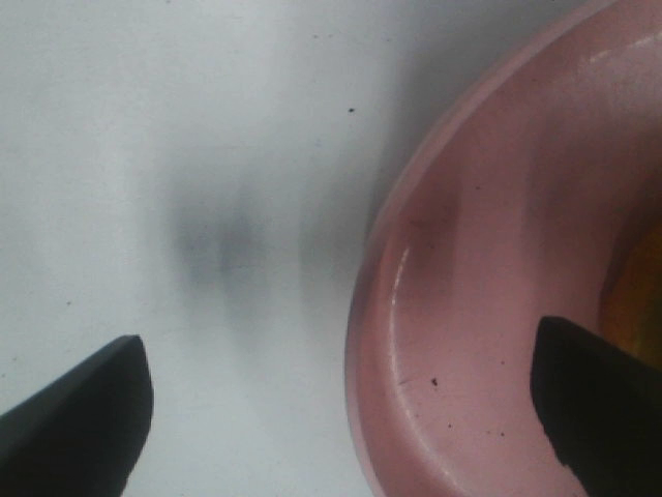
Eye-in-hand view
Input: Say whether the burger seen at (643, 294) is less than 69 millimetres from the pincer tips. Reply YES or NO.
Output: NO.
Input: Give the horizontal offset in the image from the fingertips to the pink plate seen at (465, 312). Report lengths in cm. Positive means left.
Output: -4
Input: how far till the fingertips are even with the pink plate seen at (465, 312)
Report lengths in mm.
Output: 37
